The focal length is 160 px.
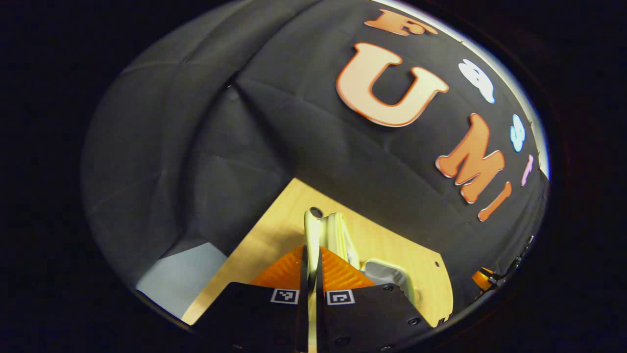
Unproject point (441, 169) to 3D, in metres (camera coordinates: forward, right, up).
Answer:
(0.474, 0.514, 0.048)

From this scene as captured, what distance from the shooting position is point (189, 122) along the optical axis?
411mm

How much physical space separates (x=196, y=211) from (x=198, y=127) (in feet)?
1.848

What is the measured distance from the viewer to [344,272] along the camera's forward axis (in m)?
0.089

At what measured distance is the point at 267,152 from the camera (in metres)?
0.659

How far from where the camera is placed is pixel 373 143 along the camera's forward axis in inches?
20.42

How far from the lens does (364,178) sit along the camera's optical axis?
2.018 ft

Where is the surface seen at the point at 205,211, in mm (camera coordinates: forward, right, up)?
(728, -614, -204)

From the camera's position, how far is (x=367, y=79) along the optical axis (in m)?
0.402

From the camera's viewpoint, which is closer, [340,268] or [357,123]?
[340,268]

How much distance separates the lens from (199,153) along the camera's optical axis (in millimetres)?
574

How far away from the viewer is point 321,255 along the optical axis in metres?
0.116

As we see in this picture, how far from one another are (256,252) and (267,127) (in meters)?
0.514

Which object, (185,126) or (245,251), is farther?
(185,126)

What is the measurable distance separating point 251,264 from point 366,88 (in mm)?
675

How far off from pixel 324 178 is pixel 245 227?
562 millimetres

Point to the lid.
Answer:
(313,230)
